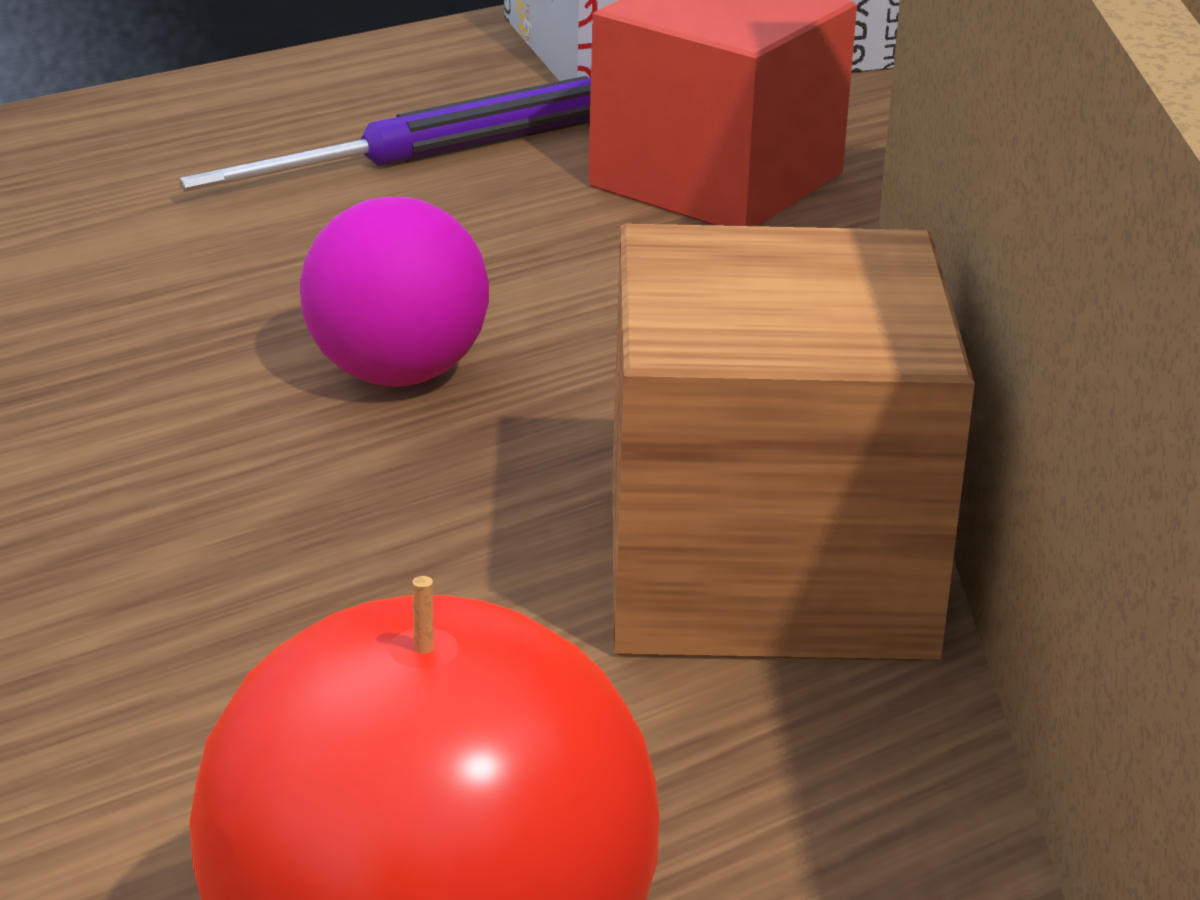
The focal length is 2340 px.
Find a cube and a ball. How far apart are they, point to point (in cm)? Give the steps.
Cube: at (785, 443), depth ~ 37.3 cm
Ball: at (394, 291), depth ~ 44.9 cm
Offset in the image plane ~ 7.5 cm
Depth offset = 44.9 - 37.3 = 7.6 cm
Straight-line distance = sqrt(offset in the image plane**2 + depth offset**2) = sqrt(7.5**2 + 7.6**2) = 10.7 cm
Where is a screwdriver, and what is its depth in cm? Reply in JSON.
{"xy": [437, 130], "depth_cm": 56.7}
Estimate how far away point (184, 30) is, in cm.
237.6
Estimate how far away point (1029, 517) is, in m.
0.366
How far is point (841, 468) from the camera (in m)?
0.375
